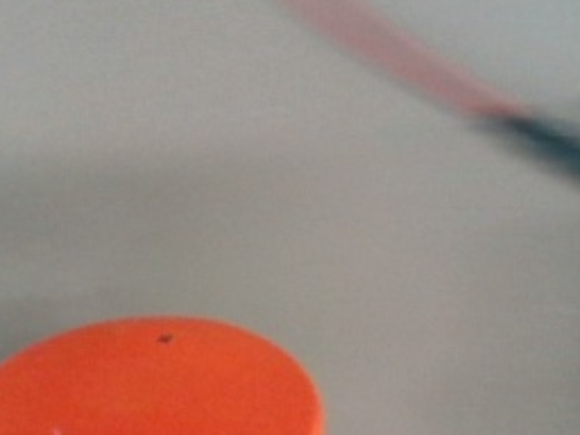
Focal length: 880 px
Operator: distance from camera to the surface at x=538, y=41? I need it in inches.
Robot: 10.6
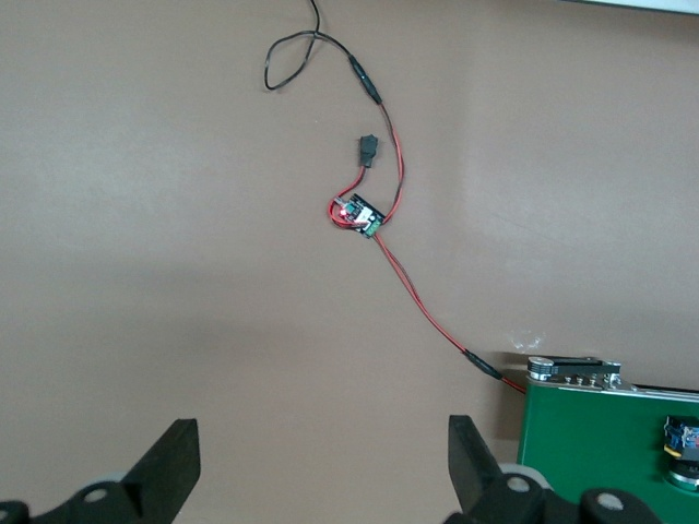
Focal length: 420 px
Operator: distance from camera to the surface at x=507, y=408? I need it in inches.
Robot: 21.8
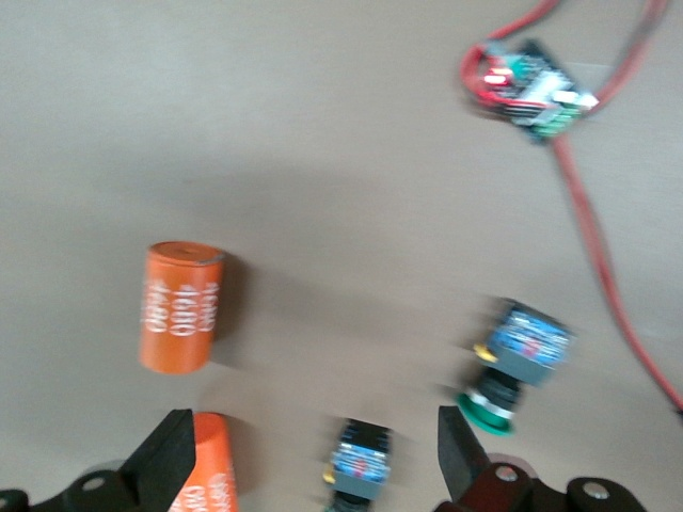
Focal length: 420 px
Operator: distance from camera to the surface at x=617, y=33? I need it in inches.
Robot: 8.7
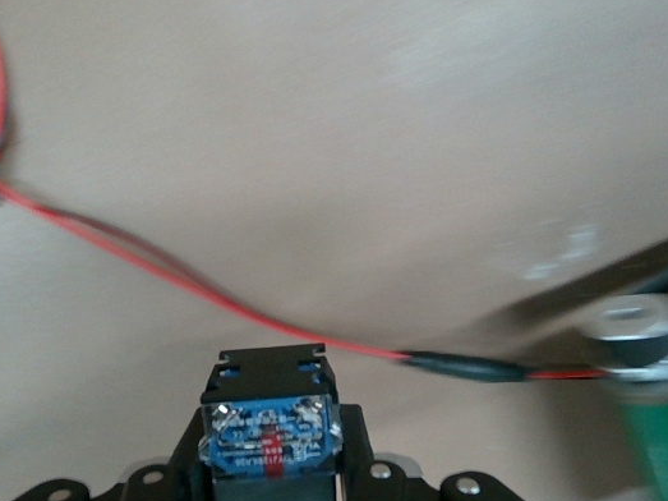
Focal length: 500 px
Operator: distance from camera to the surface at x=322, y=125? I need it in inches.
Robot: 8.1
